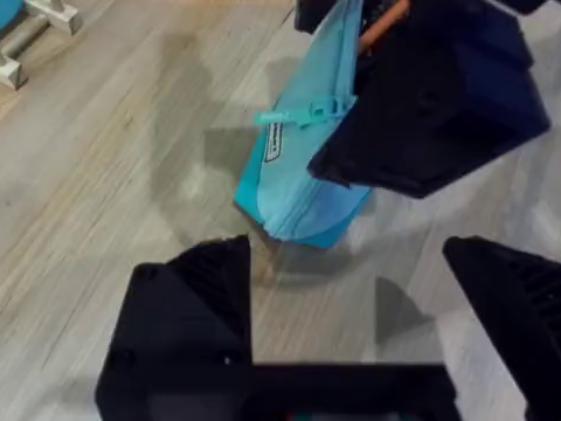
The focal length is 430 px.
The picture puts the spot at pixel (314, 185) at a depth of 9.3 in.
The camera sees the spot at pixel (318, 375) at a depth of 3.9 in.
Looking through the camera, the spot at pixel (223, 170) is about 12.4 in away.
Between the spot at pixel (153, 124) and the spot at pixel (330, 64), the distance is 5.7 in.
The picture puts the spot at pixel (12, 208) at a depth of 11.0 in.
